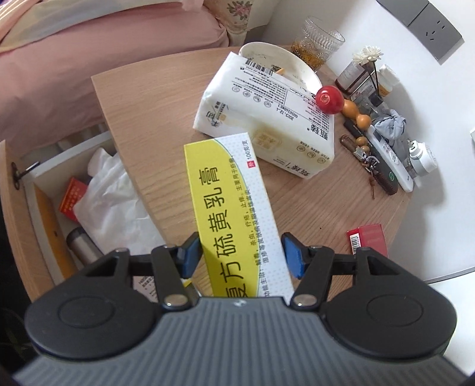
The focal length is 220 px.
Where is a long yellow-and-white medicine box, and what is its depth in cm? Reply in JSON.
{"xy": [226, 196], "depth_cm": 12.5}
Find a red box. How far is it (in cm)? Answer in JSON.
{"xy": [73, 196], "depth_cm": 24.8}
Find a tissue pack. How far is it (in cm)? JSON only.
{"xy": [267, 119], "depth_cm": 18.5}
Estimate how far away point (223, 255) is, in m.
0.12
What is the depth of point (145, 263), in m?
0.08
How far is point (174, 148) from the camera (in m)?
0.20
